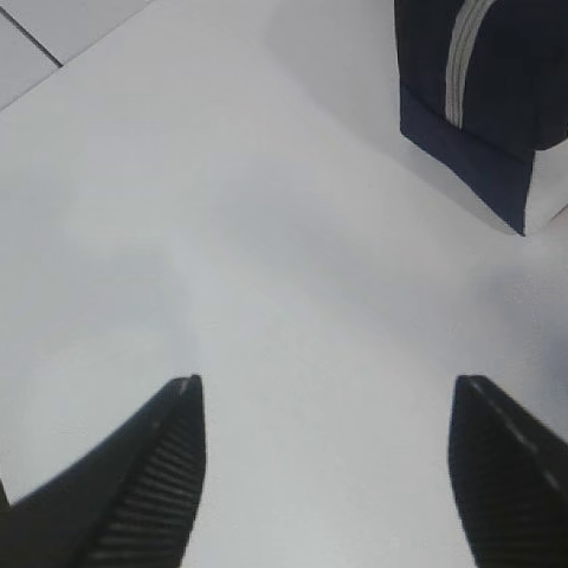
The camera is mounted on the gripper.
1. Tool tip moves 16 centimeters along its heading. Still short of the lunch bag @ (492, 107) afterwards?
yes
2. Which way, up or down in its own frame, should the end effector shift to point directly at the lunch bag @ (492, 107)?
up
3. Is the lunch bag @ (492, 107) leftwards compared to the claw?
no
